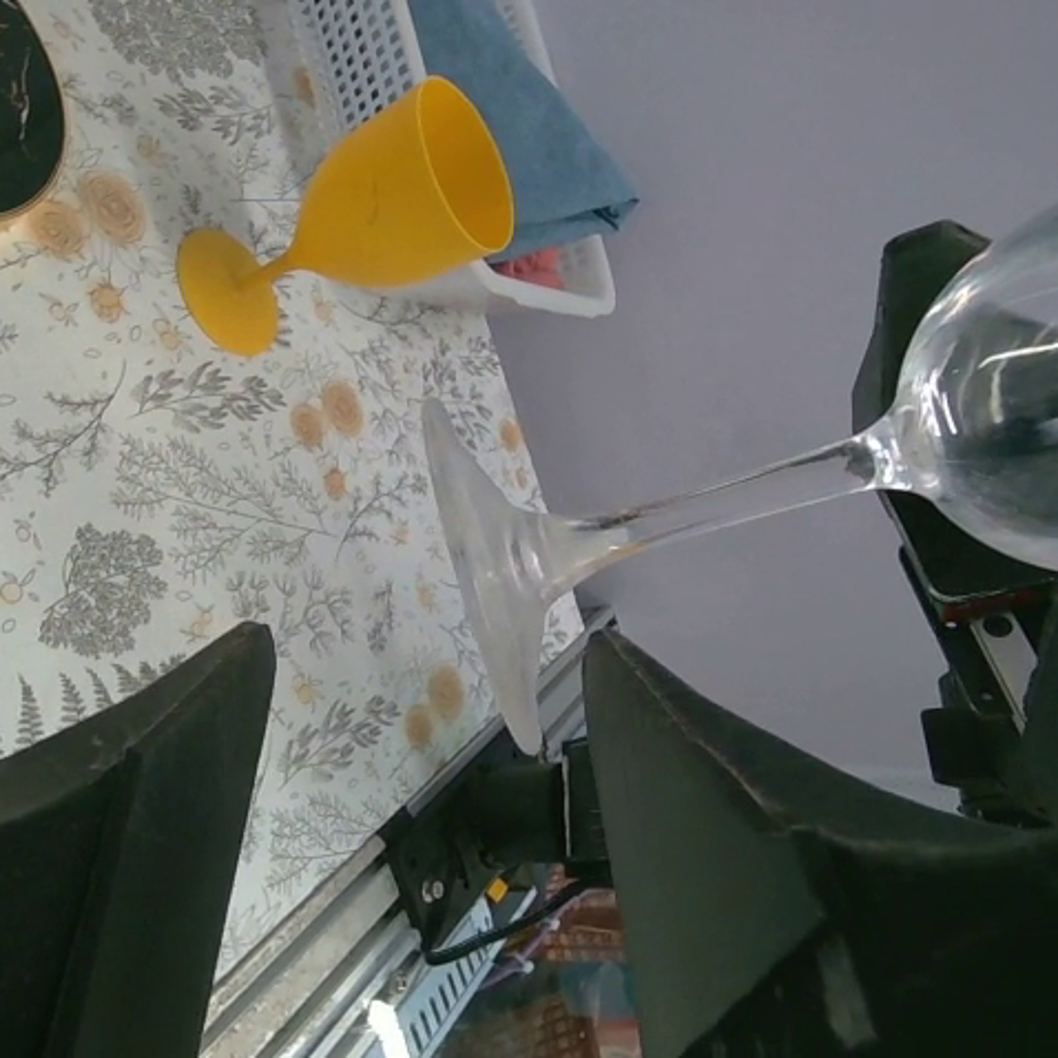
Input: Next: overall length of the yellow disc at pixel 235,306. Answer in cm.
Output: 7.4 cm
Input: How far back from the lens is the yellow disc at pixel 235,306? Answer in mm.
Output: 494 mm
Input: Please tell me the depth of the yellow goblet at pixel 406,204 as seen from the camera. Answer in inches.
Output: 15.2 in
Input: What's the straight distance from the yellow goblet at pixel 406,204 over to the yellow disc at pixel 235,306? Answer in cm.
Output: 15.0 cm
